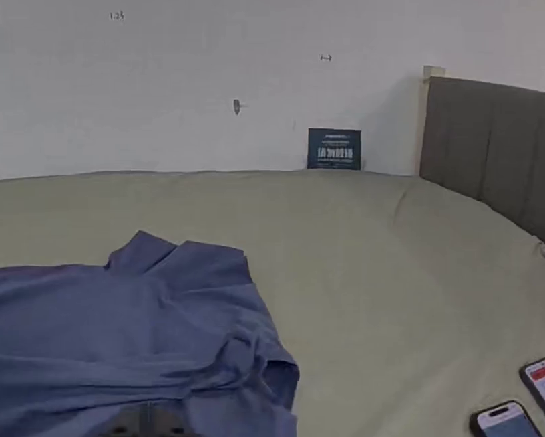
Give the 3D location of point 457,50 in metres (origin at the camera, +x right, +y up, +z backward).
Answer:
(0.667, 0.555, -1.159)

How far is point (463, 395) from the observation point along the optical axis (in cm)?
34.3

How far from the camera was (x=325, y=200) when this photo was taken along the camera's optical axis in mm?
854

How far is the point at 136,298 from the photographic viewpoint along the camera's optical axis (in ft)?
1.372

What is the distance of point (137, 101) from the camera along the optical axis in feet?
3.339

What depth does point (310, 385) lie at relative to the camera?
345 millimetres

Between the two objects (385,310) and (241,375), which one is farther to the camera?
(385,310)

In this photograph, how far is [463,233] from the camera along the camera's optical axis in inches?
27.24

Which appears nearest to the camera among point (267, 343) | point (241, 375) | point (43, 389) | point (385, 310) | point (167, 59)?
point (43, 389)

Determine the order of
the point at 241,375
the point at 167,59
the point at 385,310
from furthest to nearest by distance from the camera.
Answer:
the point at 167,59
the point at 385,310
the point at 241,375

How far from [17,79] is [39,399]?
103.2cm

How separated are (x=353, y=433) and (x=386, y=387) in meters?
0.070

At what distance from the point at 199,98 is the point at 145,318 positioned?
2.669 ft

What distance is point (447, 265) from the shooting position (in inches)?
22.98

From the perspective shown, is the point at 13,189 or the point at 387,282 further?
the point at 13,189

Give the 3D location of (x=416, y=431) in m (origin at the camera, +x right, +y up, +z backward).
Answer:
(0.143, -0.183, -0.303)

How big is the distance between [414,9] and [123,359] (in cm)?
126.7

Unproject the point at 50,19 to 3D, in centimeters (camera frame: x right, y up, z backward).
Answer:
(-59.5, 59.8, -87.2)

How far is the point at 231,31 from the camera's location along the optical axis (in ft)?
3.315

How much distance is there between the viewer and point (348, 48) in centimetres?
109.5

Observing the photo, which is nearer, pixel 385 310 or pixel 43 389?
pixel 43 389

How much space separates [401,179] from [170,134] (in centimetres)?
67.6

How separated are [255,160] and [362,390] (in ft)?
2.916
